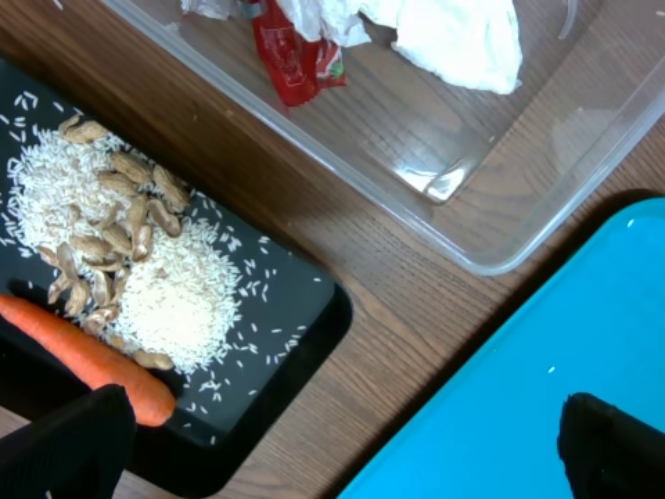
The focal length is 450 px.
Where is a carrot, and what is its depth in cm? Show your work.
Position in the image: (94, 362)
Edges: (3, 295), (169, 416)
Size in the image = sqrt((169 - 3)^2 + (416 - 295)^2) = 205 px
Physical size ≈ 13.2 cm
Depth = focal length * physical size / size in the image = 450 * 13.2 / 205 = 29.0 cm
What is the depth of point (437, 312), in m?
0.316
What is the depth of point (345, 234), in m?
0.298
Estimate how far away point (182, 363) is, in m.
0.314
